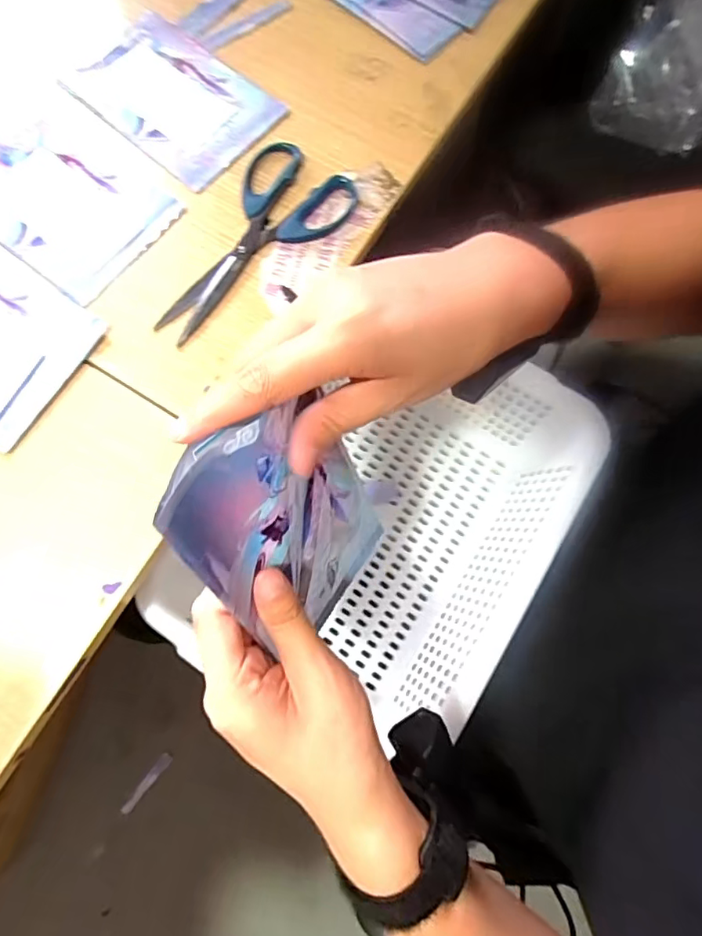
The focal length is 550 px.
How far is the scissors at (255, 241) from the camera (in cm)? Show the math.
Edge pixels: (299, 148), (178, 348)
Physical span parallel to the image plane ≈ 19.0 cm
Apparent span = √((299 - 178)² + (348 - 148)²) = 234 px
Depth = focal length · physical span / apparent span = 550 · 19.0 / 234 = 44.7 cm
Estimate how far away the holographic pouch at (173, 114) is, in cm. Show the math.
Edge pixels: (110, 46), (244, 154)
Physical span parallel to the image plane ≈ 15.2 cm
Apparent span = √((244 - 110)² + (154 - 46)²) = 172 px
Depth = focal length · physical span / apparent span = 550 · 15.2 / 172 = 48.6 cm
